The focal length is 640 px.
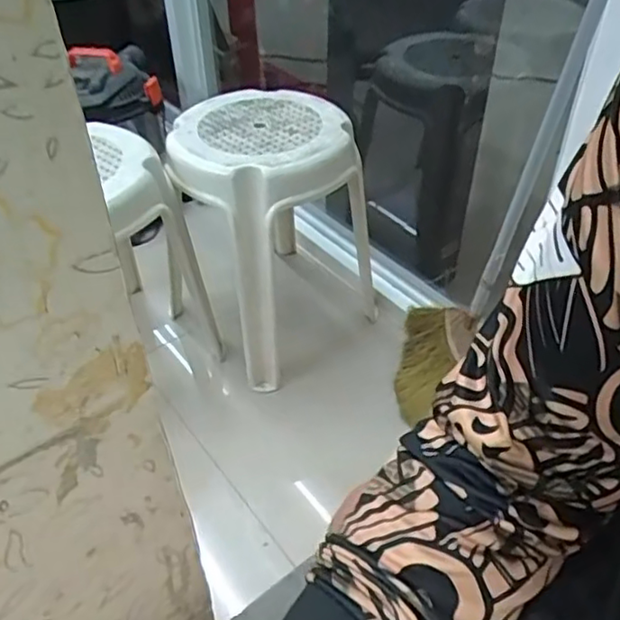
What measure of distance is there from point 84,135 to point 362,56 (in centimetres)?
156.6

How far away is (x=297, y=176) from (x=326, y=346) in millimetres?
400

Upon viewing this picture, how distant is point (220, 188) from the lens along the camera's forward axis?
100.7 centimetres

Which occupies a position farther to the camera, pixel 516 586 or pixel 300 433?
pixel 300 433

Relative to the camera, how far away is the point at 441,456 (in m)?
0.350

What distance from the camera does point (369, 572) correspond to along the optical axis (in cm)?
31.8

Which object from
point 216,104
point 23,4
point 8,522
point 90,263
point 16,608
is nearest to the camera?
point 23,4

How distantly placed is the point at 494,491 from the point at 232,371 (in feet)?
3.160

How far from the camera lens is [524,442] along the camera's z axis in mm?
330

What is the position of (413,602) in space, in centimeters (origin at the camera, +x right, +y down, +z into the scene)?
(5.0, 14.2, 30.9)

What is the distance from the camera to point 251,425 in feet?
4.016

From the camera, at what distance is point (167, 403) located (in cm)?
114.6

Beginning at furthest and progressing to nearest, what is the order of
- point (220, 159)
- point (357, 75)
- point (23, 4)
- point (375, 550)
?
point (357, 75) → point (220, 159) → point (375, 550) → point (23, 4)

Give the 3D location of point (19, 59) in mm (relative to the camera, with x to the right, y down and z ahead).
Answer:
(-75, -65, 165)

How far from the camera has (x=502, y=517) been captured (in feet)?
1.074

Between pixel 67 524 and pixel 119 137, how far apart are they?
94.0cm

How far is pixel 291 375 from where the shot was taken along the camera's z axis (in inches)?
49.74

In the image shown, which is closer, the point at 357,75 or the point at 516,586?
the point at 516,586

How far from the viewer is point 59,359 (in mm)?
220

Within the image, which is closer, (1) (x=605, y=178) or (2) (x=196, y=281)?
(1) (x=605, y=178)

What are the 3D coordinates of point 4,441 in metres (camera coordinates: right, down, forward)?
(-0.107, 0.046, 0.224)

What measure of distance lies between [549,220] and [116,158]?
884mm

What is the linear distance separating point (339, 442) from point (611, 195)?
1.069 metres
